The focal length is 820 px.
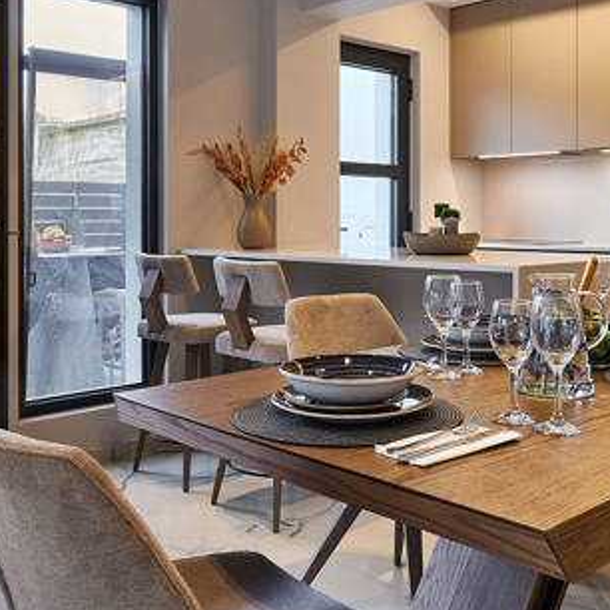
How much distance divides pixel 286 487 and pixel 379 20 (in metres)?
2.78

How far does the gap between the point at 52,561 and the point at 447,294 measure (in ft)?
2.92

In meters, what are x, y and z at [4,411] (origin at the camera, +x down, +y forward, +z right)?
(0.32, 2.70, -0.94)

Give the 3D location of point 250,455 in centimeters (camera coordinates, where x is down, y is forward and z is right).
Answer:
(21, 119, -7)

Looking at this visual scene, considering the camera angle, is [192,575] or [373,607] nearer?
[192,575]

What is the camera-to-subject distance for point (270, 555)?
8.55ft

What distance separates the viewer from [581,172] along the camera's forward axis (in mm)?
4725

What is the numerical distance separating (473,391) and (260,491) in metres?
1.92

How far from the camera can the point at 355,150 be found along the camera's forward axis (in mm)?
4774

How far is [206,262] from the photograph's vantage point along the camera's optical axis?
3.95 m

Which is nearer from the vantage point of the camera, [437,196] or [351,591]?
[351,591]

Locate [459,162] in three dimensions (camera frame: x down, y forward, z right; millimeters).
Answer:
(-930, 5202, 1010)

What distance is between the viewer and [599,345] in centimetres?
160

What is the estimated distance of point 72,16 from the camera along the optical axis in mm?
3658

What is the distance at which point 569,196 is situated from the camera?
4.80 m

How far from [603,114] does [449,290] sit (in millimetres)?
3238

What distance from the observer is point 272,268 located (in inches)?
111

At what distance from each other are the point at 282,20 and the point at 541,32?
1575 mm

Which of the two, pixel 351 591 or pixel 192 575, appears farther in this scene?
pixel 351 591

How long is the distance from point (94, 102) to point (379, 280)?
5.20ft

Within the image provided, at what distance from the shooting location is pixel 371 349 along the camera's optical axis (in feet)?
7.22

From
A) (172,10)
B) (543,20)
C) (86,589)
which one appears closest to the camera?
(86,589)

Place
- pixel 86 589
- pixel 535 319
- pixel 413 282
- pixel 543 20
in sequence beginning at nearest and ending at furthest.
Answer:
1. pixel 86 589
2. pixel 535 319
3. pixel 413 282
4. pixel 543 20
